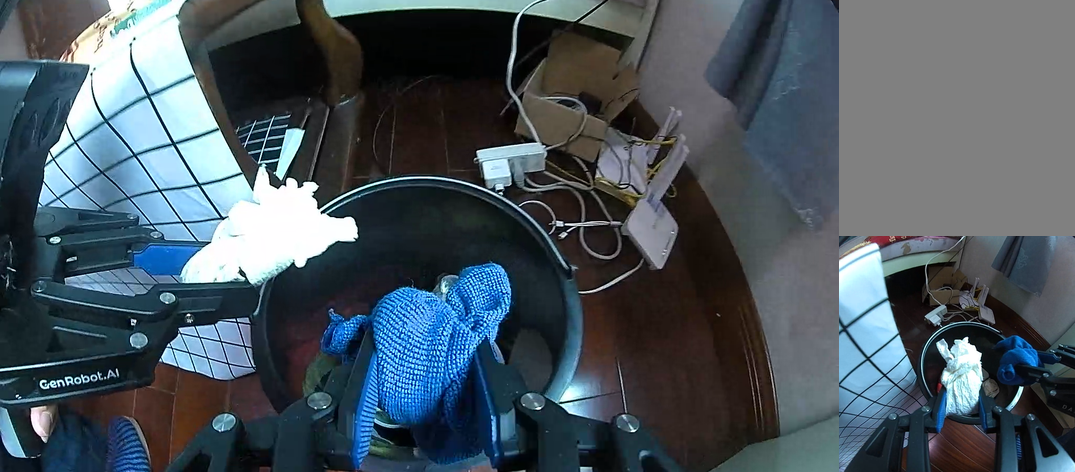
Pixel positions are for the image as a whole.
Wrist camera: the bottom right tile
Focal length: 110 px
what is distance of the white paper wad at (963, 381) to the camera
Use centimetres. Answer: About 10.1 centimetres.
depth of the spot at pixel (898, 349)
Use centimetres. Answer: About 10.7 centimetres.
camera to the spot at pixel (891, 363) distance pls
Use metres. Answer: About 0.110 metres.
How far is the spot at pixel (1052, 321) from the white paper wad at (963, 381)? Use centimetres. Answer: About 75.6 centimetres.
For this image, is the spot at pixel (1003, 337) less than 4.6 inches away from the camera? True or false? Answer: False.
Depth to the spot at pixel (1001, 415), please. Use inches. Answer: About 2.5 inches.
